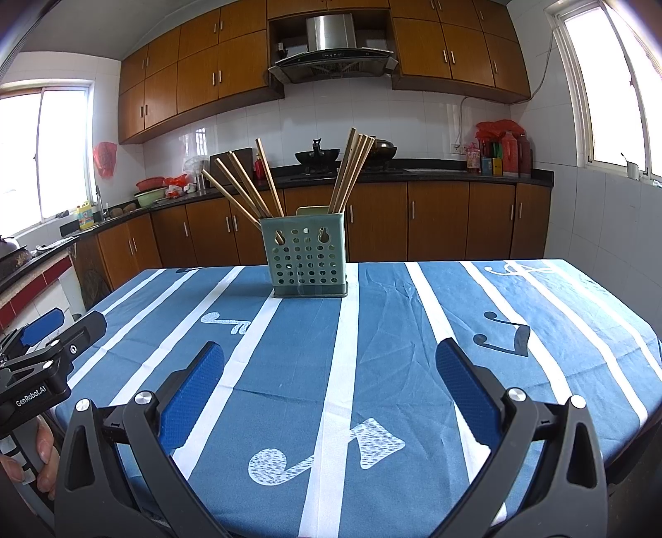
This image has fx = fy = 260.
The range from the camera to the green perforated utensil holder @ (x=306, y=266) is 40.6 centimetres.
The physical width of the green perforated utensil holder @ (x=306, y=266) comes out to 12.5 centimetres.
The distance between the lens and the blue-and-white striped cloth @ (x=329, y=428) is 19.8 centimetres.
